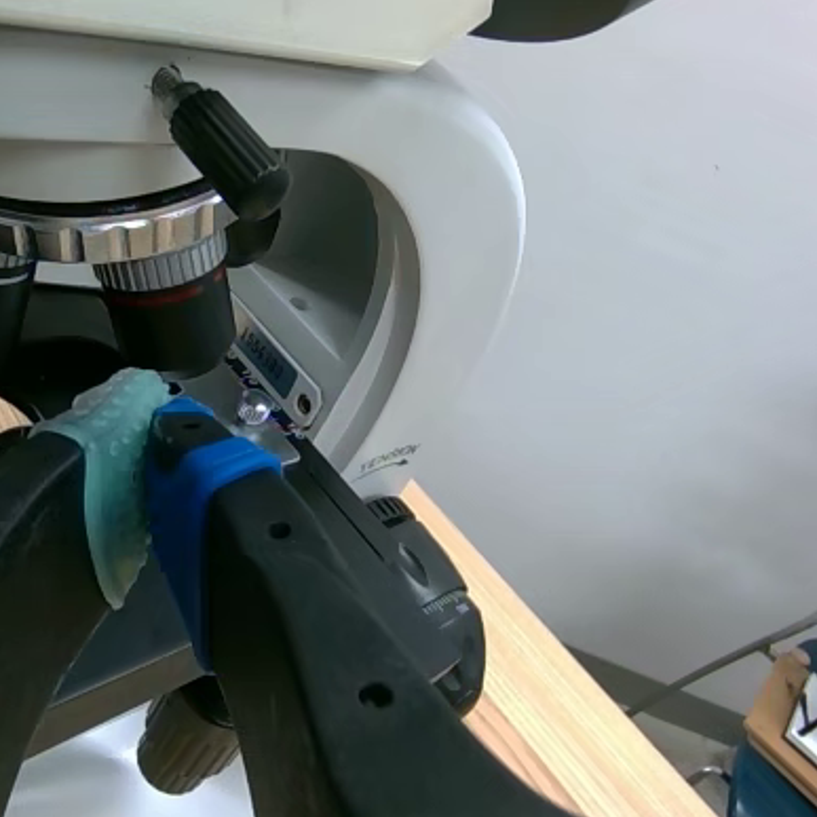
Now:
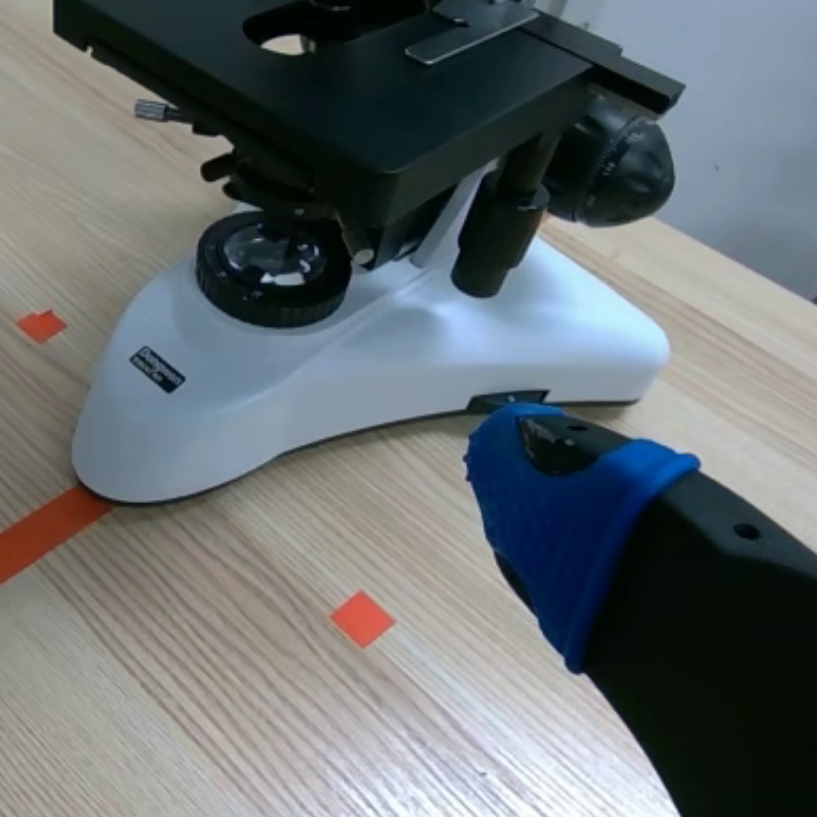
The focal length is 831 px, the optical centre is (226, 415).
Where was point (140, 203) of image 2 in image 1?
out of view
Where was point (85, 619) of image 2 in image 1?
out of view
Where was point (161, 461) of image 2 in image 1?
out of view
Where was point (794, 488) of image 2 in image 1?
out of view
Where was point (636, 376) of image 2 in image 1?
out of view
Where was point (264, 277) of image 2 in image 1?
out of view
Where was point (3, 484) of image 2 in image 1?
out of view
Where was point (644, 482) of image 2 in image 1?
on the gripper
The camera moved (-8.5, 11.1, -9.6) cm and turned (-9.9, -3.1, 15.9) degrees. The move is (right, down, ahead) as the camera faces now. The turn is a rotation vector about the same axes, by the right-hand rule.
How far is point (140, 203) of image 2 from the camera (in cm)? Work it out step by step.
Same point in image 1: out of view, so can't triangulate
Depth by eye ≈ 49.8 cm
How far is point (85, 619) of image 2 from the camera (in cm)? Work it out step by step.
Same point in image 1: out of view, so can't triangulate
Depth by eye ≈ 31.7 cm
